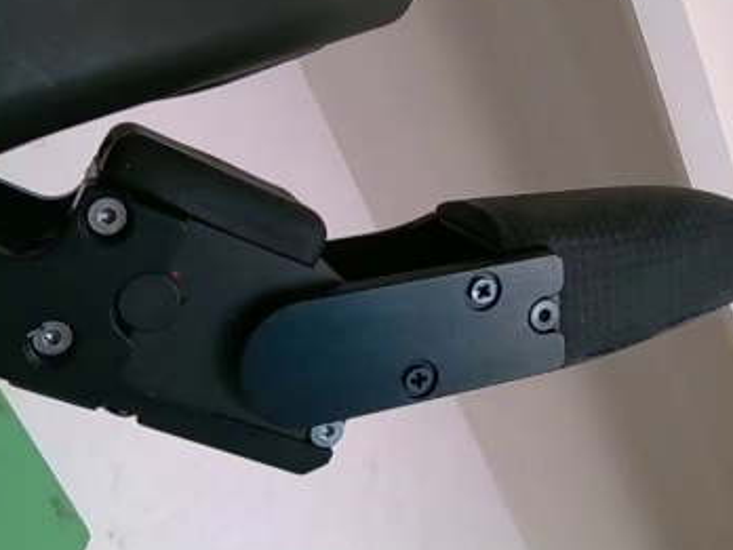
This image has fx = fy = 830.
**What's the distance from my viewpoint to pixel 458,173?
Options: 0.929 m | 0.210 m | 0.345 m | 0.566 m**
0.566 m

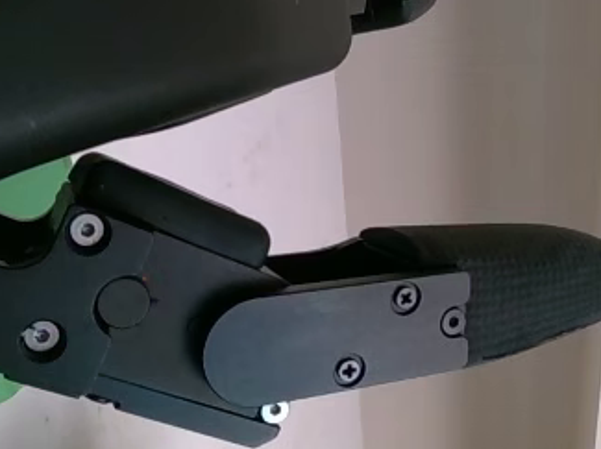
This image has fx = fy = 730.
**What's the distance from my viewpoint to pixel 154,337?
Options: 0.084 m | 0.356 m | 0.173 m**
0.084 m

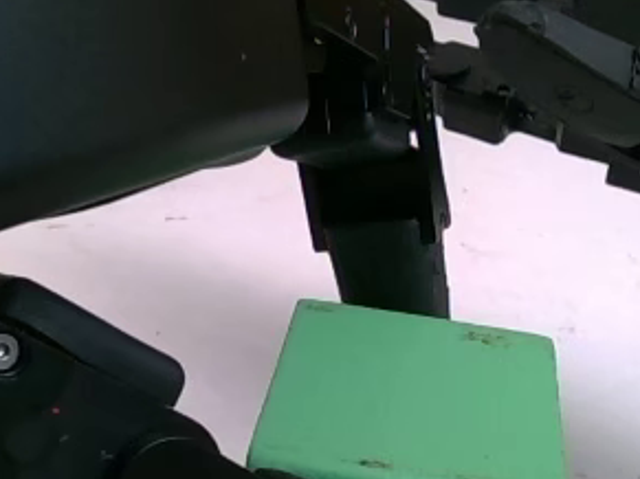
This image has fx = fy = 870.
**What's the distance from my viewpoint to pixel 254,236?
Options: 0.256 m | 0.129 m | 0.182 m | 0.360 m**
0.360 m

